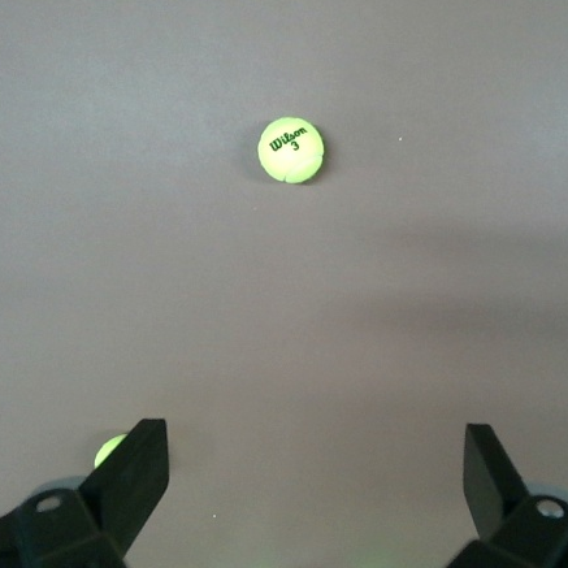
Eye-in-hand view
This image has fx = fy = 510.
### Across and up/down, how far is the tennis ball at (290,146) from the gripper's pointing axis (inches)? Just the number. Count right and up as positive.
-1.9, 5.8

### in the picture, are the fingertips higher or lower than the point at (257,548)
higher

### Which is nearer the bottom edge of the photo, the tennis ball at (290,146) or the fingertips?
the fingertips

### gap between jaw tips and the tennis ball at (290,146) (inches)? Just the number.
15.4

